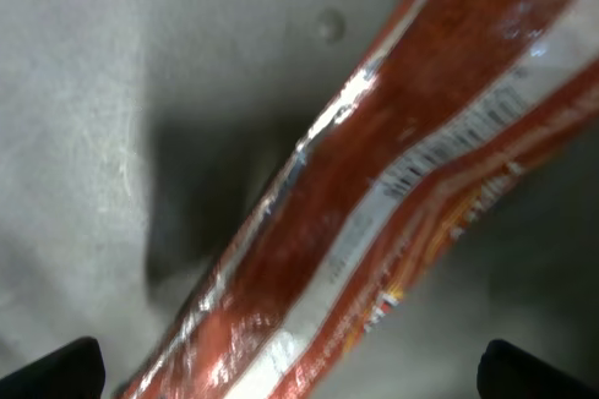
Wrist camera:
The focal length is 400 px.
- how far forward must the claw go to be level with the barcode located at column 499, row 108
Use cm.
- 2.1 centimeters.
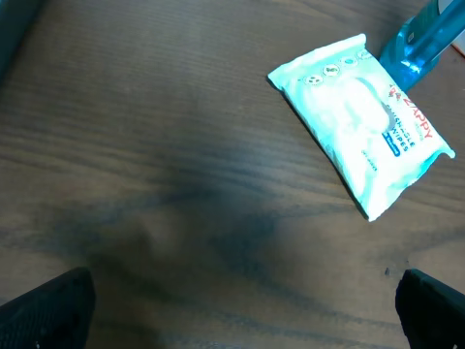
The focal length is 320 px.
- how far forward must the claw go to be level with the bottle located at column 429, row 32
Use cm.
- 17.9 centimeters.
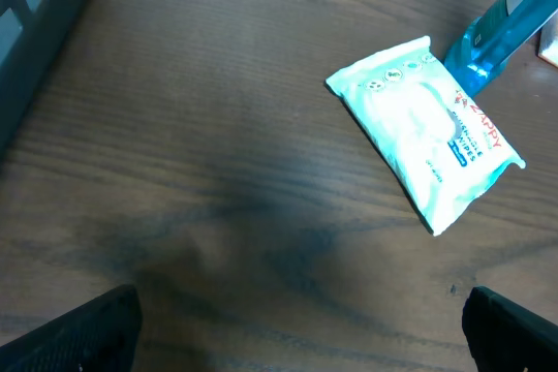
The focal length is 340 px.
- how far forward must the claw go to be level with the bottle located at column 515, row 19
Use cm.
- 17.0 centimeters.
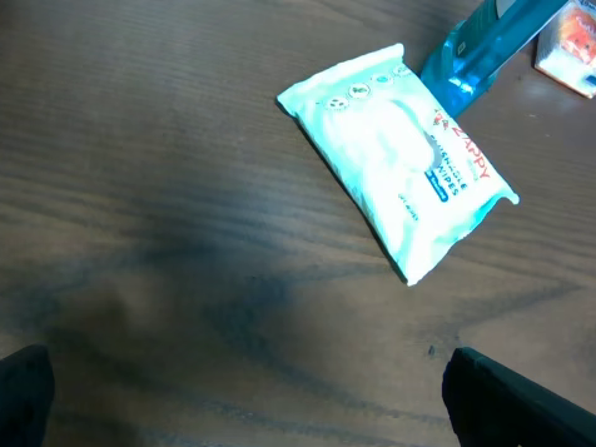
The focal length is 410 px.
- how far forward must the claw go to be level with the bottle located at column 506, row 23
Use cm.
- 17.0 centimeters.
